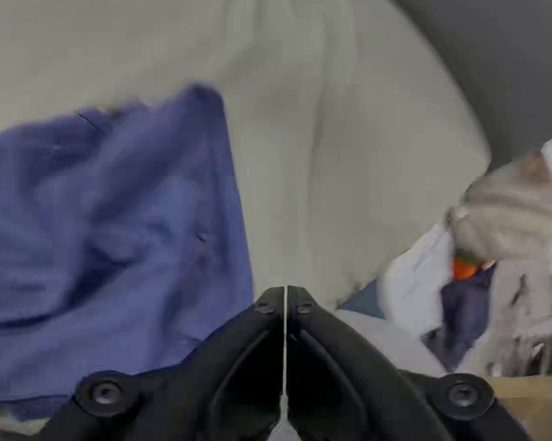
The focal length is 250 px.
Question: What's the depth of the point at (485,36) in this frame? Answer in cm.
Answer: 41.7

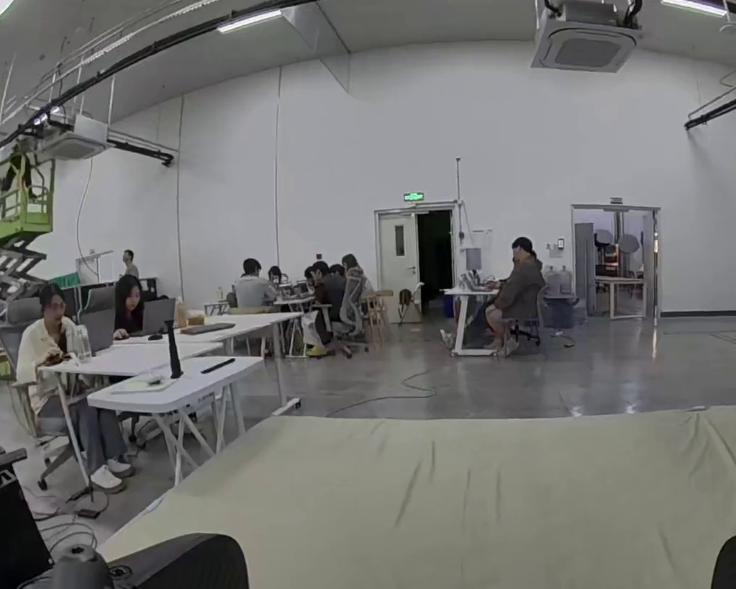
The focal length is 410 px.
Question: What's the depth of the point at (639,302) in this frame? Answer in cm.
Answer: 626.0

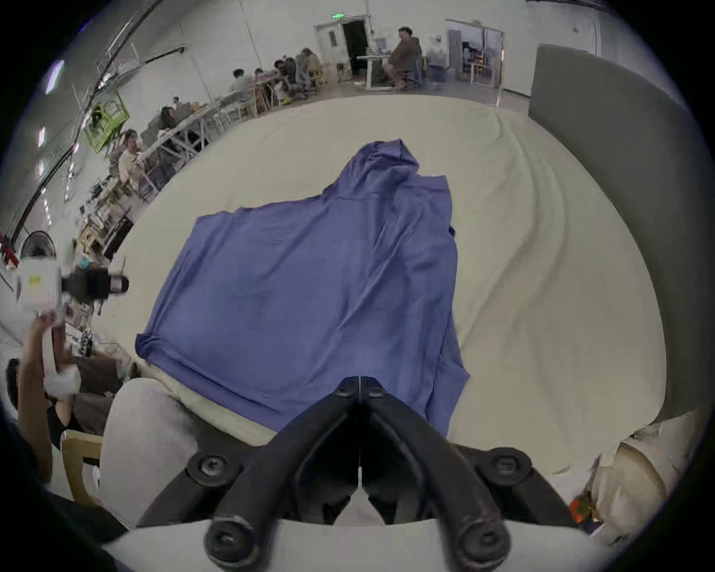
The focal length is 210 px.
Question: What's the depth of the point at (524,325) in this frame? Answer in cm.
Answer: 22.1

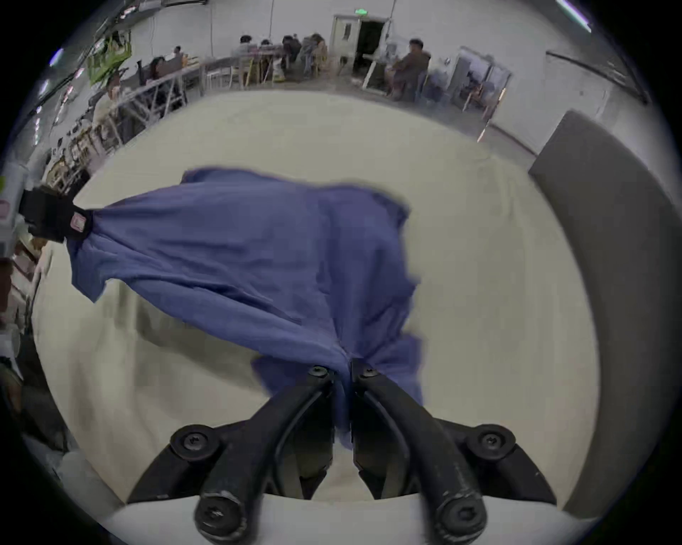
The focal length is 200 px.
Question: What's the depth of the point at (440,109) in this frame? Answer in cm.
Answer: 304.2

